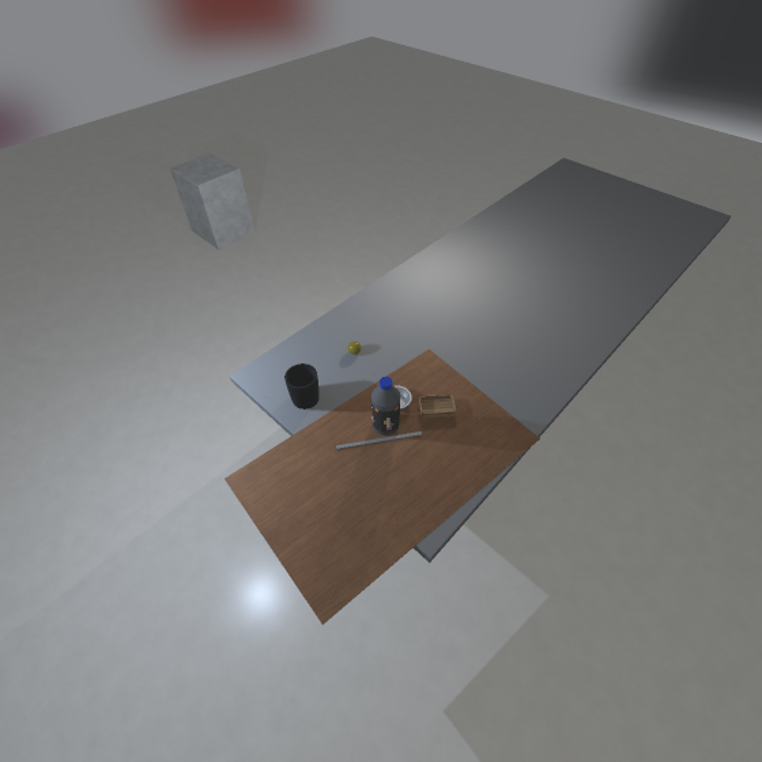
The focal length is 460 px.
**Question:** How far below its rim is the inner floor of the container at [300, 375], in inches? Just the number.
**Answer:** 4

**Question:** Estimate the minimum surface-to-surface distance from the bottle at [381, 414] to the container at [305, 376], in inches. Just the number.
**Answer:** 6

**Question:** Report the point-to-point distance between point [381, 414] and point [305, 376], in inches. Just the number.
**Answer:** 10

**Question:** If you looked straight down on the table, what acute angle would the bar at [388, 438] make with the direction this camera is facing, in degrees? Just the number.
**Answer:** 79

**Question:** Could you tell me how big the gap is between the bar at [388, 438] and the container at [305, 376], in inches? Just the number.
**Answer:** 6

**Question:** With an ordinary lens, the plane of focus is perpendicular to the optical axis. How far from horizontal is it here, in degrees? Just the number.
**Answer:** 40

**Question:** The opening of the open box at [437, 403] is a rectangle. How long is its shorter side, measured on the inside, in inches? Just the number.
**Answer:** 2

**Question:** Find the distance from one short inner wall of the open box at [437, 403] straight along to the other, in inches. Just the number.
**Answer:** 3

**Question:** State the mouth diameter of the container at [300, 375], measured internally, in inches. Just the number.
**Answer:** 3

